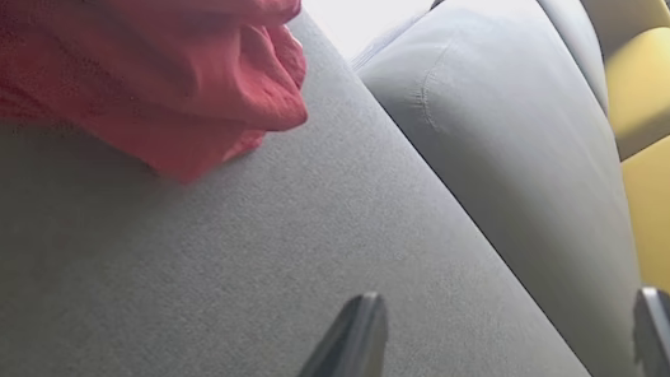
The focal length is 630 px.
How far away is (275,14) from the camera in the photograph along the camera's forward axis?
0.840ft

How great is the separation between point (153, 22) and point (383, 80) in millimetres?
496

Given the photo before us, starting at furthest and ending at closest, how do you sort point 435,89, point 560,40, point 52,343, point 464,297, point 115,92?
point 560,40
point 435,89
point 464,297
point 115,92
point 52,343

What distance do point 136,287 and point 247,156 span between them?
3.86 inches

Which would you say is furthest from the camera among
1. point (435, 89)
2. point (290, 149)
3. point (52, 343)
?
point (435, 89)

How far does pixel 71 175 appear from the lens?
0.815ft

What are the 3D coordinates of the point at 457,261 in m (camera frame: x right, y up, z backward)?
(0.082, -0.051, -0.426)

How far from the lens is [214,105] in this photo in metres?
0.240

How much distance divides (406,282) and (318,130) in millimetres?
103

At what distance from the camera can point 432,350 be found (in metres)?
0.346

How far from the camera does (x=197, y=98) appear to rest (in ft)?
0.769

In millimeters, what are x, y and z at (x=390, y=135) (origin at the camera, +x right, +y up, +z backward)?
(40, 38, -462)

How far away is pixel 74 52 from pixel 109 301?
8.4 cm

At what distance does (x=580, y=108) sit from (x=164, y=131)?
3.597 ft

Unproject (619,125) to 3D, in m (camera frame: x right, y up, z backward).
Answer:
(0.817, 0.189, -1.699)

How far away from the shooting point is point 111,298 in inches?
9.18

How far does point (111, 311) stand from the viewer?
0.231m

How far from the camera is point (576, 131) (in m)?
1.067

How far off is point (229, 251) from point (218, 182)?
0.034 metres

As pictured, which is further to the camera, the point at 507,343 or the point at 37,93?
the point at 507,343

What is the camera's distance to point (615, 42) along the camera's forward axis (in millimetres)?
2466

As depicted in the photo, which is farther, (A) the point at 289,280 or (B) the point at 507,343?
(B) the point at 507,343
